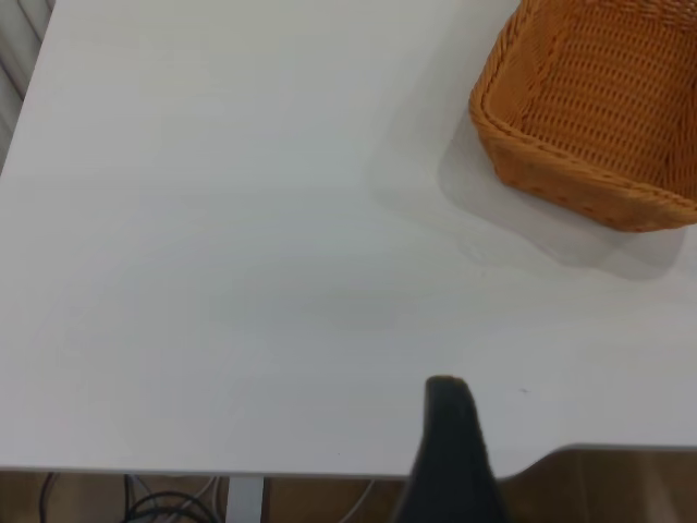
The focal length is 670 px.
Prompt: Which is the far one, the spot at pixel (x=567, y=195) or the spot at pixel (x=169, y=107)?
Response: The spot at pixel (x=169, y=107).

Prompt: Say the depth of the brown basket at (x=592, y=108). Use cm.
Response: 56.1 cm.

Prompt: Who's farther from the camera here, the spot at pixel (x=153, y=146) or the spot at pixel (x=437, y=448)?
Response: The spot at pixel (x=153, y=146).

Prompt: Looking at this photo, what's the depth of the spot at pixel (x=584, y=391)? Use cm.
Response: 47.7 cm.

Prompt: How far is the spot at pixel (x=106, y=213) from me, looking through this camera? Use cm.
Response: 53.1 cm.

